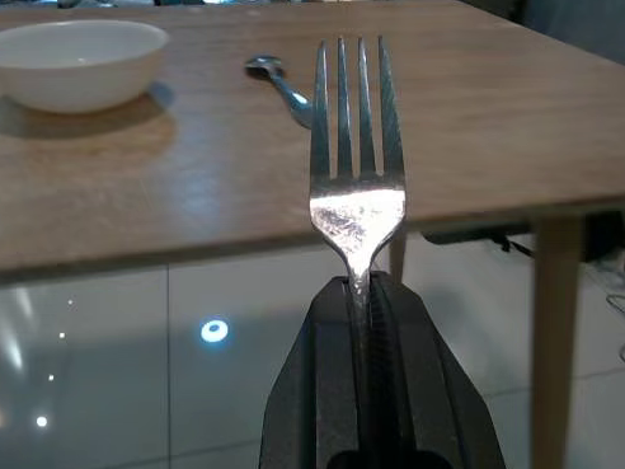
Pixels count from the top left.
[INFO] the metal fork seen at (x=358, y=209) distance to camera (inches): 4.6
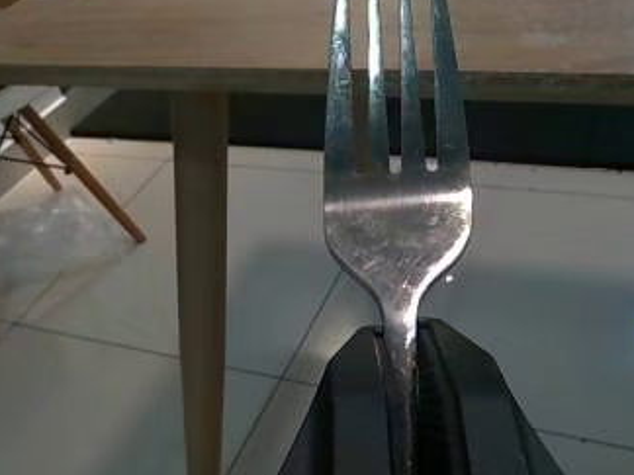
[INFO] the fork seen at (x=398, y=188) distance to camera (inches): 4.7
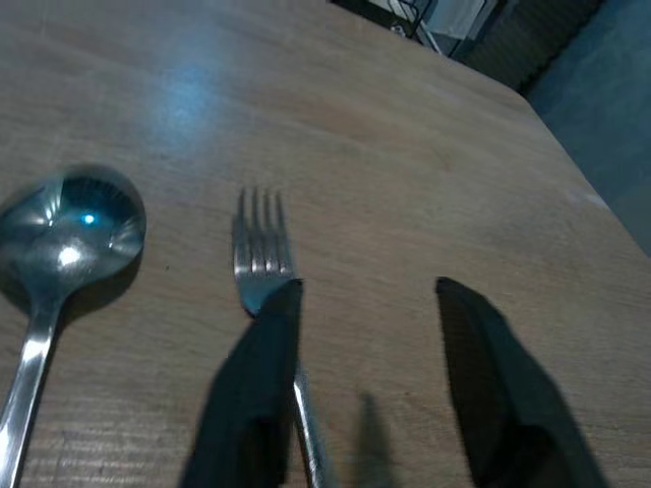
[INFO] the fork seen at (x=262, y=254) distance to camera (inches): 5.8
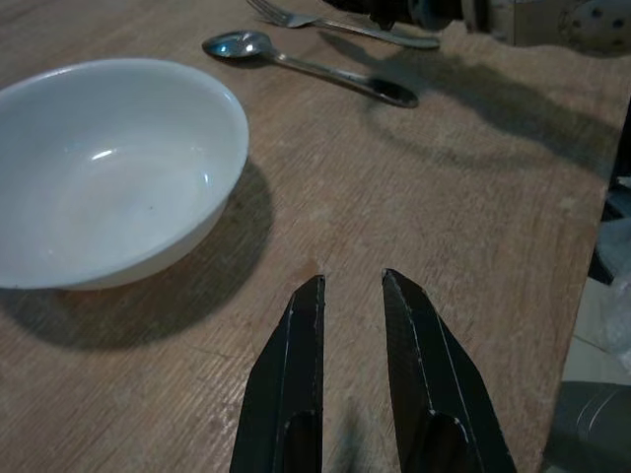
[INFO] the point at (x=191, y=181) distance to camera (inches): 8.9
